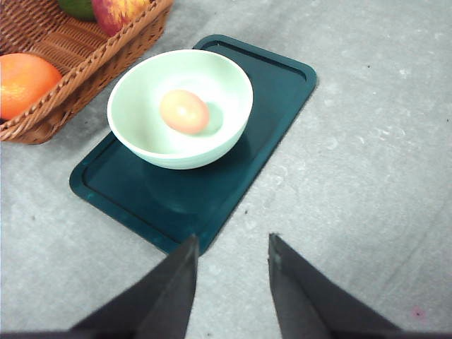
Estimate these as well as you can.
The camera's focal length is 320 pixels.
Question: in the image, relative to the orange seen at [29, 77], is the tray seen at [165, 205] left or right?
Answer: right

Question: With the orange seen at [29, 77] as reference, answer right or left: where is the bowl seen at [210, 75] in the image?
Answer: right

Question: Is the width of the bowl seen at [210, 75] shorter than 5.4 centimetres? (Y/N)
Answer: N.

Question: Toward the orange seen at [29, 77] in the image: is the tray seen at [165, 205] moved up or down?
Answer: up

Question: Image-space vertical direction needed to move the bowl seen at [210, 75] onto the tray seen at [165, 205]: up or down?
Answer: down

